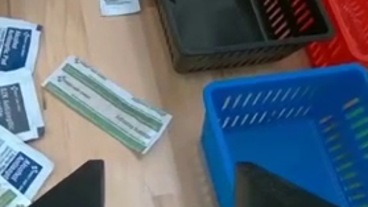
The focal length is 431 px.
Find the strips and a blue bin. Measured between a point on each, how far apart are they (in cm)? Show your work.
Strips: at (105, 103), depth ~ 30.2 cm
Blue bin: at (307, 148), depth ~ 30.5 cm
Difference in the image plane ~ 14.7 cm
Depth difference = 30.5 - 30.2 = 0.3 cm
Straight-line distance = sqrt(difference in the image plane**2 + depth difference**2) = sqrt(14.7**2 + 0.3**2) = 14.7 cm
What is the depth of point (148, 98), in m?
0.309
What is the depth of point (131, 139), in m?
0.291
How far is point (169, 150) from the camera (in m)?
0.293
